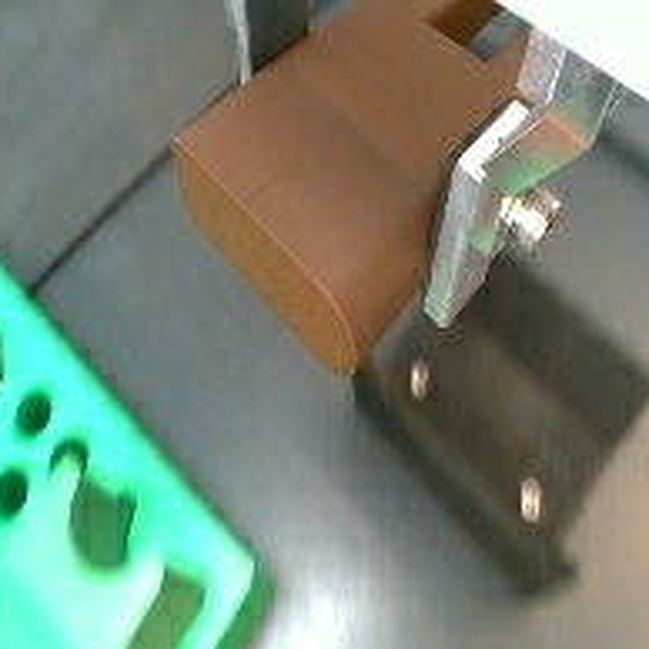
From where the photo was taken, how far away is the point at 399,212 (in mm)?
126

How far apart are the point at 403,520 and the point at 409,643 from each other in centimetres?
4.6

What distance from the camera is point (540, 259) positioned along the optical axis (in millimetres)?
338

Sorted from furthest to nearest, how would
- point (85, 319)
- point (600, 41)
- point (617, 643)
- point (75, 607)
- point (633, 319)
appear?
1. point (85, 319)
2. point (633, 319)
3. point (617, 643)
4. point (75, 607)
5. point (600, 41)

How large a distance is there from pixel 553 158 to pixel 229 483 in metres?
0.248

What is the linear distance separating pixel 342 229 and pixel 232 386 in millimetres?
219

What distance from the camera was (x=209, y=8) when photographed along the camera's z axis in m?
0.391

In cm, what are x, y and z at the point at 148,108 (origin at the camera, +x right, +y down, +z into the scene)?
(-13.0, -12.0, 38.1)

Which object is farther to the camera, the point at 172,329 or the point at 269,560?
the point at 172,329

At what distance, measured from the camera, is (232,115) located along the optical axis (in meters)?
0.141

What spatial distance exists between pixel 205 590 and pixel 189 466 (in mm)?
82

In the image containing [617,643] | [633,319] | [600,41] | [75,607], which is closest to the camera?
[600,41]

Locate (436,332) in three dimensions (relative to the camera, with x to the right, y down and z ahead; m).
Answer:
(0.068, 0.004, 0.320)

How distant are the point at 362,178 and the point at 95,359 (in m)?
0.270

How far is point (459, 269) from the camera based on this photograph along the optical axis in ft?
0.401

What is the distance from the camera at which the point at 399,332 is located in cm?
33.0

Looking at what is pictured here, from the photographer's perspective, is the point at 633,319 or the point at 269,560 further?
the point at 633,319

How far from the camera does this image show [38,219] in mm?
357

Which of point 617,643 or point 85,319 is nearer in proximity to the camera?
point 617,643

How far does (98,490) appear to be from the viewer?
0.745 feet

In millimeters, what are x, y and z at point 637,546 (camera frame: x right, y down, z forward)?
(164, 87, 276)

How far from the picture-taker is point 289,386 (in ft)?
1.067

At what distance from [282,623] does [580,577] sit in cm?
15.6
